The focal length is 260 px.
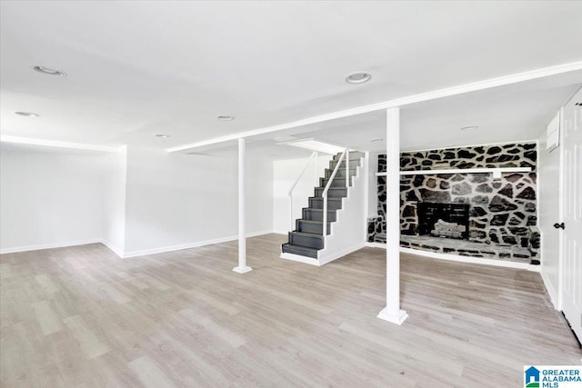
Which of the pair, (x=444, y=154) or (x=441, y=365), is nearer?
(x=441, y=365)

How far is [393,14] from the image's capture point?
1403mm

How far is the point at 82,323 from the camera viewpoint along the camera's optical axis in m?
2.79

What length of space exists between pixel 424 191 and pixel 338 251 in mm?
2649

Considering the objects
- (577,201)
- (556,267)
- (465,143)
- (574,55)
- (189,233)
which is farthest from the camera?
(189,233)

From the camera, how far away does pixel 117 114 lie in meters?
3.27

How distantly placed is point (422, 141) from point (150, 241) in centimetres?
607

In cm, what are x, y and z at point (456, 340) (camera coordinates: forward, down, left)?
(242, 137, -154)

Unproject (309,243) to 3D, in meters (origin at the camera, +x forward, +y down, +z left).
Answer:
(5.20, 1.01, -0.37)

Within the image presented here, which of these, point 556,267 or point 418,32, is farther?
point 556,267

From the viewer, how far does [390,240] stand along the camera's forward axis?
2.91 meters

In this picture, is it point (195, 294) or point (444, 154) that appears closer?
point (195, 294)

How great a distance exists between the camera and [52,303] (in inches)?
129

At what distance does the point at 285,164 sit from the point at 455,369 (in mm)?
6828

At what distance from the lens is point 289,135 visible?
432 centimetres

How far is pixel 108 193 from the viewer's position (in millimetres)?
6410

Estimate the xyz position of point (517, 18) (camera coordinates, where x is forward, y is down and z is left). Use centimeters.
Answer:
(142, -96, -125)

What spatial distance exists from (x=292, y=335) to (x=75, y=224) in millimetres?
6841

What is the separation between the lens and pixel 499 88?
2250 mm

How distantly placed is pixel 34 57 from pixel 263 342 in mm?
2899

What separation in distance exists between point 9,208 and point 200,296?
5.62 meters

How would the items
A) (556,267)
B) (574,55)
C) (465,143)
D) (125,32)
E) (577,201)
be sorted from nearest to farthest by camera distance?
(125,32)
(574,55)
(577,201)
(556,267)
(465,143)

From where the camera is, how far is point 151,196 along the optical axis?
5.75 metres
